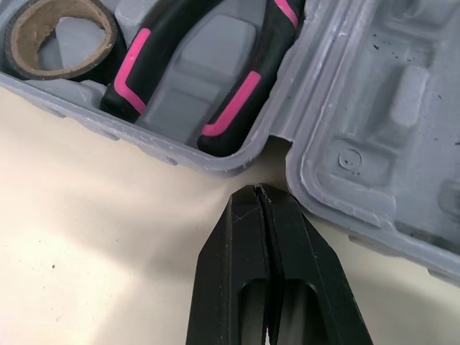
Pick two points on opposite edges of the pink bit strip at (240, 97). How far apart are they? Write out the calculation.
True span: about 2.6 cm
Edges: (209, 136), (259, 75)
Span in the image = sqrt((259 - 209)^2 + (136 - 75)^2) = 79 px
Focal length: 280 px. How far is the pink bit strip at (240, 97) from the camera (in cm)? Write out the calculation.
Distance from the camera = focal length * true span / span in the image = 280 * 2.6 / 79 = 9.2 cm
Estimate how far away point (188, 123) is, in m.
0.098
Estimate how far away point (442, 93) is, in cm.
9.8
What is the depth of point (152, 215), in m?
0.101
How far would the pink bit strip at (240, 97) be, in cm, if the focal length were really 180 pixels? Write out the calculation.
Distance from the camera = focal length * true span / span in the image = 180 * 2.6 / 79 = 5.9 cm
